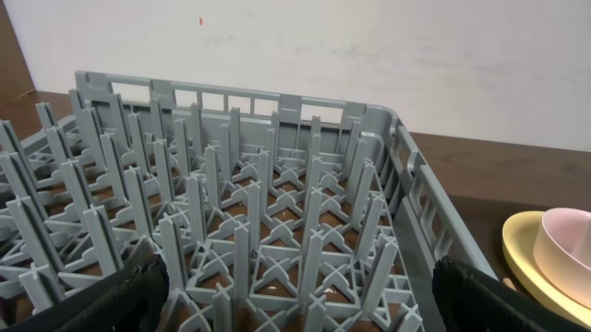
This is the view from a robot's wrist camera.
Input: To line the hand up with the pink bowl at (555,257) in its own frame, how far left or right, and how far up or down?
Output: right: 26.0cm, then down: 14.3cm
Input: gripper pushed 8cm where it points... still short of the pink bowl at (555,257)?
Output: yep
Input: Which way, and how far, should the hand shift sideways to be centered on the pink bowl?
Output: right: 26.0cm
